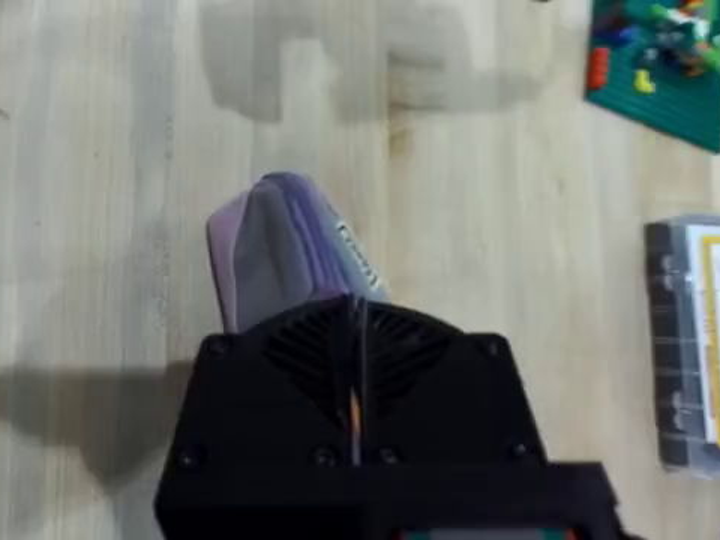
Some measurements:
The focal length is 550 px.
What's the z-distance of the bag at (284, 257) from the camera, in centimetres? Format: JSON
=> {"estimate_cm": 24.7}
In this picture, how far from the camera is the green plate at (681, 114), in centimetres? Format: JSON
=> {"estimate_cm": 47.7}
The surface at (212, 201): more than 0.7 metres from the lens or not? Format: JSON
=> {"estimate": false}
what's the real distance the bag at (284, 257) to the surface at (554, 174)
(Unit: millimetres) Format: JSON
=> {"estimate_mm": 260}
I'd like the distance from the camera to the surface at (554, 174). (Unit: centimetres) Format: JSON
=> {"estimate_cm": 42.0}
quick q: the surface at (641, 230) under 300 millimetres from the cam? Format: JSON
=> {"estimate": false}
